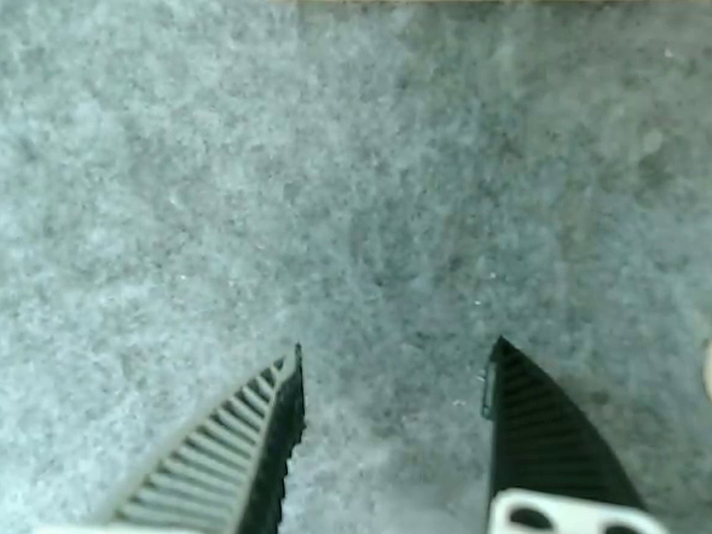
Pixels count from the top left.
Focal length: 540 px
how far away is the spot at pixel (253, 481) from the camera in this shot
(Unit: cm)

8.6 cm.

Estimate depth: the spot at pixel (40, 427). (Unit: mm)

The depth is 138 mm.

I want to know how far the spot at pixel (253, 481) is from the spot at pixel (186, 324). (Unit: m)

Just about 0.057 m.

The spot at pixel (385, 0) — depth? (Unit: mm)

124 mm or so.

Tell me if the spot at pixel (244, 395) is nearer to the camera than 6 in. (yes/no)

Yes

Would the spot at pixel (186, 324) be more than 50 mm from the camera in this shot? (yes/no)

Yes

